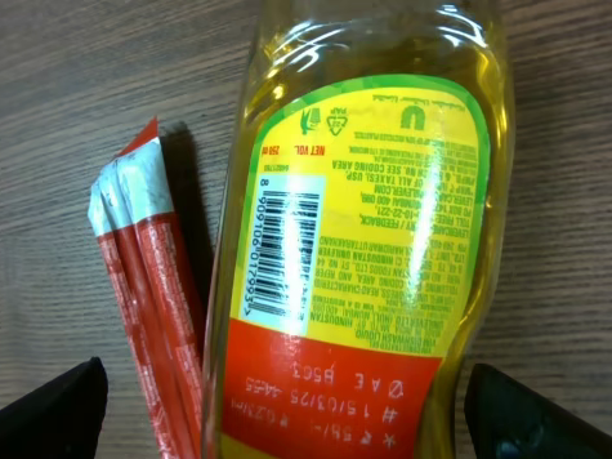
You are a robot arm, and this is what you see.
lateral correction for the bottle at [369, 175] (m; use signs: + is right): 0.016
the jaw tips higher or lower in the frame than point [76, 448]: higher
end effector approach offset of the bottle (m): 0.006
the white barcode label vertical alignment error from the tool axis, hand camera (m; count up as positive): 0.032
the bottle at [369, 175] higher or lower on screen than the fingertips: higher
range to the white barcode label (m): 0.086
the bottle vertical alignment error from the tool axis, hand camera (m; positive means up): 0.047
